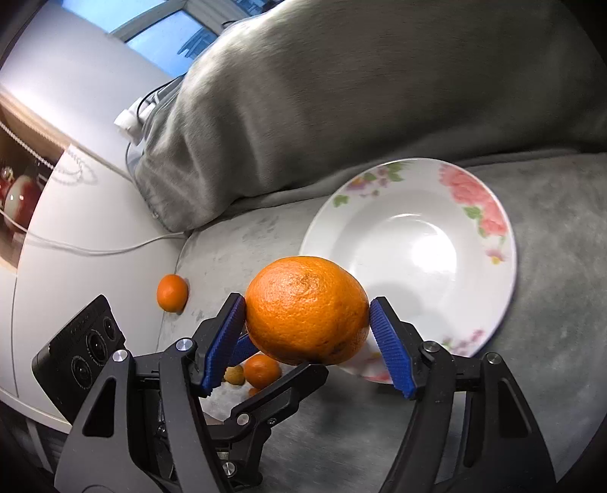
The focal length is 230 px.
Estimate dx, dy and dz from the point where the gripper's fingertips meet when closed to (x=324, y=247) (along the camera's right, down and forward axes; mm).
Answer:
(17, -29, 90)

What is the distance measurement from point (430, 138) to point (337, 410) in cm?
25.6

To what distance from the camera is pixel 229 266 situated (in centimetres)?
34.4

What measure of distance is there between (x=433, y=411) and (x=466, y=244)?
0.139 metres

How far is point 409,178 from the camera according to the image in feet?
0.611

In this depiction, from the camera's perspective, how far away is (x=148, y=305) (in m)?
0.429

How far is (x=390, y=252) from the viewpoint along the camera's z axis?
7.48 inches

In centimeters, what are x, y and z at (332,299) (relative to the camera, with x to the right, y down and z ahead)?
(1.2, 2.6, 10.0)

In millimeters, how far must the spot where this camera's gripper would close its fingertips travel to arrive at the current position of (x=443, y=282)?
103

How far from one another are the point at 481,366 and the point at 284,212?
0.285 meters

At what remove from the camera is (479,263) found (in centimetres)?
12.9

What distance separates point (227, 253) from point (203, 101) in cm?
23.8

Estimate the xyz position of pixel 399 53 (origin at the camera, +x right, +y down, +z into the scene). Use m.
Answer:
(0.064, -0.126, 0.111)

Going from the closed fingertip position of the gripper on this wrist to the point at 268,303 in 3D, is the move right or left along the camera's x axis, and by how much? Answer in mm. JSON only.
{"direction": "left", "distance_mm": 18}

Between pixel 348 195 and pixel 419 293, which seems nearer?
pixel 419 293

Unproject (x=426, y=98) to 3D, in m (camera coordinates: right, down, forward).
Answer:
(0.094, -0.110, 0.140)

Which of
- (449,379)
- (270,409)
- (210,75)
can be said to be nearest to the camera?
(449,379)

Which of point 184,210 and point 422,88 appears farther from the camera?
point 184,210

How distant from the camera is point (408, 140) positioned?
0.193 metres

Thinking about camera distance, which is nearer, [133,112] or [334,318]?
[334,318]

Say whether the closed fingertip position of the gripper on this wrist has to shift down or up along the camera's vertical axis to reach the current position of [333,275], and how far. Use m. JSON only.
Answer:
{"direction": "up", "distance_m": 0.020}

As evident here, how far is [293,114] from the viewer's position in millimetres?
179

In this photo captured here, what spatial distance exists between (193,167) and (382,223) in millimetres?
256

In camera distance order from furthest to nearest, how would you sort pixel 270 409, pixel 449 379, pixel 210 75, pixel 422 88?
pixel 210 75, pixel 422 88, pixel 270 409, pixel 449 379

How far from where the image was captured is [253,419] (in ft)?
0.260

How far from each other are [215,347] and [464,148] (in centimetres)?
24.0

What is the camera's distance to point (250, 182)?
0.313 metres
